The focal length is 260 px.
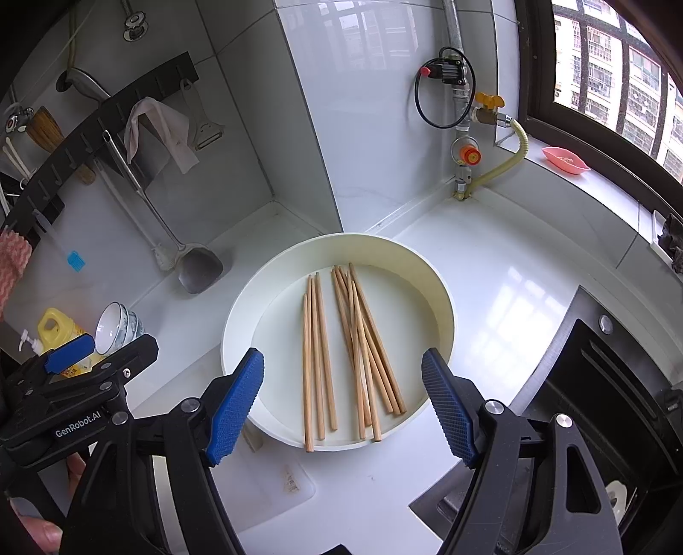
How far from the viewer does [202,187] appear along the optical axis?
446mm

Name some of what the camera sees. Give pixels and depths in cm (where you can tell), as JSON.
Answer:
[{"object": "round cream basin", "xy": [439, 299], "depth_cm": 31.0}, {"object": "black stove", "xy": [598, 405]}]

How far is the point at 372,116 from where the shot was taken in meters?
0.296

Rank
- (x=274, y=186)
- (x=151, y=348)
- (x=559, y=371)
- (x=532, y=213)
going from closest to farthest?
(x=151, y=348), (x=559, y=371), (x=532, y=213), (x=274, y=186)

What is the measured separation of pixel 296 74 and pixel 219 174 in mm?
319

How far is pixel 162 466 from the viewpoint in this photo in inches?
10.62

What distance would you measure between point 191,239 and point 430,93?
0.540 m

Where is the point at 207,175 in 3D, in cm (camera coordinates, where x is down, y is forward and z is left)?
(-23.1, 43.8, 27.2)

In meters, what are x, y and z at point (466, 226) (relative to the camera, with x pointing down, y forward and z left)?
(-0.123, 0.447, -0.234)

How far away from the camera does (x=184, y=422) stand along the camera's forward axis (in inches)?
2.48

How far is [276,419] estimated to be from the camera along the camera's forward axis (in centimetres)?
28.9

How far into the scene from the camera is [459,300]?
1.185ft

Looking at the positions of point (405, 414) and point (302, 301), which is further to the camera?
point (302, 301)

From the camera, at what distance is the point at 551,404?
243 mm

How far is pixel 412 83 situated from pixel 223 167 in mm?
386

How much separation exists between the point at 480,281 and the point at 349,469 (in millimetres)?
327

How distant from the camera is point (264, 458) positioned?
0.900 ft

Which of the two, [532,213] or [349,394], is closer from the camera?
[349,394]
